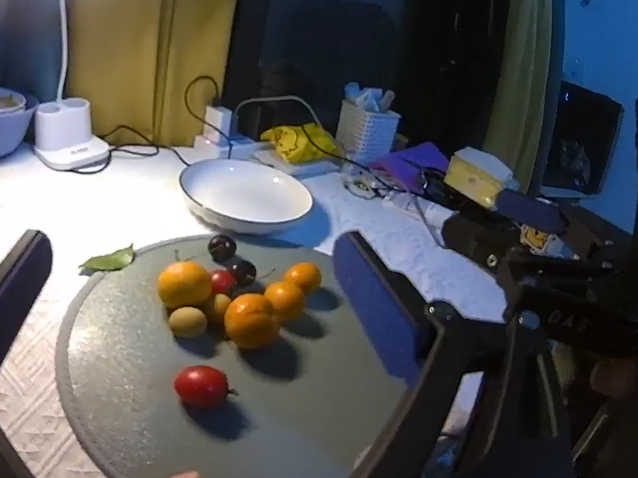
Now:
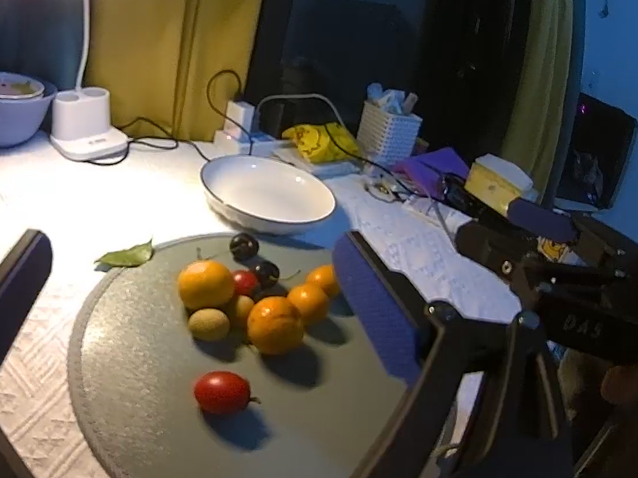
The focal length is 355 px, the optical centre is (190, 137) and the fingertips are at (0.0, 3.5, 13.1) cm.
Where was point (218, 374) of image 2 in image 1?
[197, 368]
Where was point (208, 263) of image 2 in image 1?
[185, 264]
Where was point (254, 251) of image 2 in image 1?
[232, 251]
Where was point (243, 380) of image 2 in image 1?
[220, 373]
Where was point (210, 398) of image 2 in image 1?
[189, 391]
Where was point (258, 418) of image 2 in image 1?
[237, 409]
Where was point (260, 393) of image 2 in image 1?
[237, 385]
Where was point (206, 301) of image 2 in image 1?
[185, 300]
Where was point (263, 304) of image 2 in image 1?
[239, 301]
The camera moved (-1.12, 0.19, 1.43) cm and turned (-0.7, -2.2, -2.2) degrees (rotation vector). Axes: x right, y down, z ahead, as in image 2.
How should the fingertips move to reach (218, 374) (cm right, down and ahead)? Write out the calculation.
In image 1: (197, 368)
Lens distortion: too large to triangulate
Depth ≈ 17.3 cm
Right of the camera ≈ 1.7 cm
Down from the camera ≈ 13.9 cm
Offset = (right, down, depth) − fingertips = (1.7, 13.9, 17.3) − (0.0, 3.5, 13.1) = (1.7, 10.4, 4.2) cm
Is that point where the fingertips would close? no
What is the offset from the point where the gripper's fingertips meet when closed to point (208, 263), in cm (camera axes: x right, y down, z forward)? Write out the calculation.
In image 1: (185, 264)
Lens distortion: too large to triangulate
Depth ≈ 25.6 cm
Right of the camera ≈ 1.4 cm
Down from the camera ≈ 9.6 cm
Offset = (right, down, depth) − fingertips = (1.4, 9.6, 25.6) − (0.0, 3.5, 13.1) = (1.4, 6.1, 12.5) cm
Is that point where the fingertips would close? no
